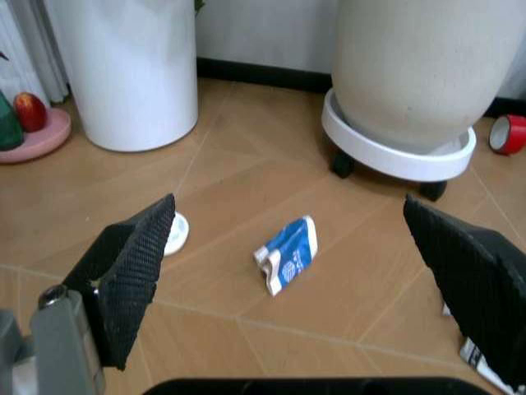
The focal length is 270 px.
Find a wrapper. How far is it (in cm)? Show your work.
Position in the image: (288, 255)
Endpoints: (264, 274), (316, 231)
Size in the image = √((316 - 264)² + (274 - 231)²) = 67 px
Physical size ≈ 11.9 cm
Distance = focal length × physical size / size in the image = 270 × 11.9 / 67 = 48.0 cm
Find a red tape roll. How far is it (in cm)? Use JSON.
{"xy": [509, 132], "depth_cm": 78.3}
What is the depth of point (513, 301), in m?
0.069
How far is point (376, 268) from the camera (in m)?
0.522
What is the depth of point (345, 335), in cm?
43.3
